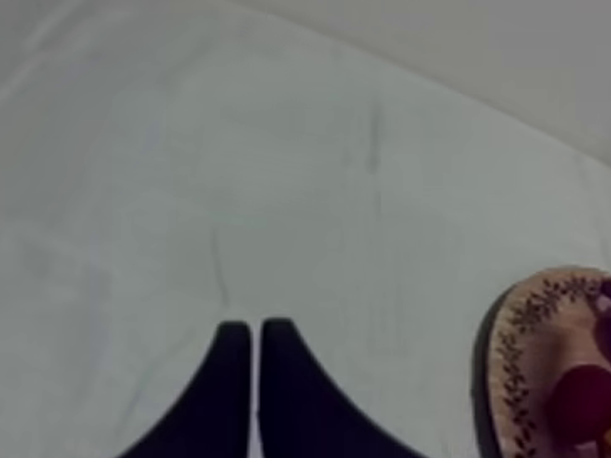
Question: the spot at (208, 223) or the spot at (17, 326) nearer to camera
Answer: the spot at (17, 326)

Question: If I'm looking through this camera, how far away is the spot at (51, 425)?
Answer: 27.9 cm

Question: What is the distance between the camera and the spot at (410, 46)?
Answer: 65.4 cm

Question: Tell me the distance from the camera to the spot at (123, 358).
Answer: 32.0 cm

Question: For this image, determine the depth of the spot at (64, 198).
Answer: 38.5 cm

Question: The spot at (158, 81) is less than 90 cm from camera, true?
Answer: yep

